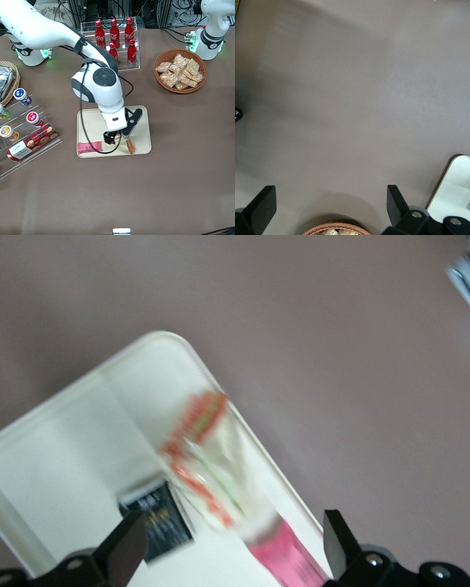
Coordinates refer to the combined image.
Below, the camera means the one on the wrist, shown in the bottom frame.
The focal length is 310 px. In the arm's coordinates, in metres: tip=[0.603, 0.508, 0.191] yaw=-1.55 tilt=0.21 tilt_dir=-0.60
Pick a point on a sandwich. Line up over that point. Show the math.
Sandwich: at (208, 456)
Spot straight below the gripper: (228, 463)
Error right in the picture ~ -0.022 m
Error up in the picture ~ 0.009 m
Picture right, in the arm's axes = (cos(yaw), sin(yaw)) = (cos(-1.55), sin(-1.55)) = (0.021, -1.000)
Picture up, in the arm's axes = (-sin(yaw), cos(yaw)) = (1.000, 0.021)
Move = error right * picture right + error up * picture up = -0.022 * (0.021, -1.000) + 0.009 * (1.000, 0.021) = (0.009, 0.022) m
Target = tip + move = (0.603, 0.508) + (0.009, 0.022) = (0.612, 0.530) m
Length of the move = sqrt(0.009**2 + 0.022**2) = 0.024 m
Lined up already (within 0.02 m)? 0.024 >= 0.02, so no
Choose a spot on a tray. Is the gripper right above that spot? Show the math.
Tray: at (71, 448)
Spot straight below the gripper: (228, 463)
Error right in the picture ~ -0.168 m
Error up in the picture ~ 0.021 m
Picture right, in the arm's axes = (cos(yaw), sin(yaw)) = (cos(-1.55), sin(-1.55)) = (0.021, -1.000)
Picture up, in the arm's axes = (-sin(yaw), cos(yaw)) = (1.000, 0.021)
Move = error right * picture right + error up * picture up = -0.168 * (0.021, -1.000) + 0.021 * (1.000, 0.021) = (0.017, 0.168) m
Target = tip + move = (0.603, 0.508) + (0.017, 0.168) = (0.620, 0.676) m
Length of the move = sqrt(0.017**2 + 0.168**2) = 0.169 m
Lined up (within 0.02 m)? 0.169 >= 0.02, so no
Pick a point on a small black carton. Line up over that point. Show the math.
Small black carton: at (156, 524)
Spot straight below the gripper: (228, 463)
Error right in the picture ~ -0.075 m
Error up in the picture ~ -0.056 m
Picture right, in the arm's axes = (cos(yaw), sin(yaw)) = (cos(-1.55), sin(-1.55)) = (0.021, -1.000)
Picture up, in the arm's axes = (-sin(yaw), cos(yaw)) = (1.000, 0.021)
Move = error right * picture right + error up * picture up = -0.075 * (0.021, -1.000) + (-0.056) * (1.000, 0.021) = (-0.058, 0.074) m
Target = tip + move = (0.603, 0.508) + (-0.058, 0.074) = (0.545, 0.582) m
Length of the move = sqrt((-0.058)**2 + 0.074**2) = 0.094 m
Lined up already (within 0.02 m)? 0.094 >= 0.02, so no
